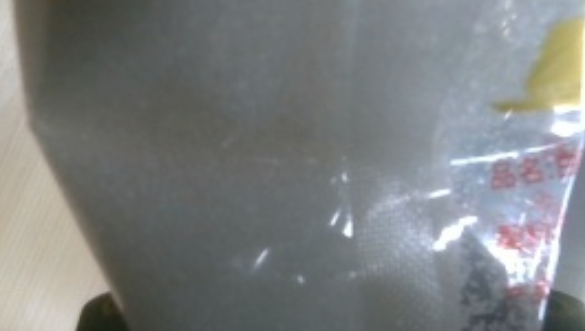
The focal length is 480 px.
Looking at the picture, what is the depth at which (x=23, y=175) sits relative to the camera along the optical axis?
11.04 inches

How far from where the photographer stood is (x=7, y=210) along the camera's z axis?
0.281m

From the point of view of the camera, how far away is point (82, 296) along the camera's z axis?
452 mm

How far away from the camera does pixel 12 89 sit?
24.2cm

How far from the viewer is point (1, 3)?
0.211 meters

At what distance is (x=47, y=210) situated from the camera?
325 mm

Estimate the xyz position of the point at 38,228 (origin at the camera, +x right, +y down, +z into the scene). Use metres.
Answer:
(-0.177, 0.044, 0.322)

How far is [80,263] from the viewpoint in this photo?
1.352ft

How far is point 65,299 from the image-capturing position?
1.355 feet
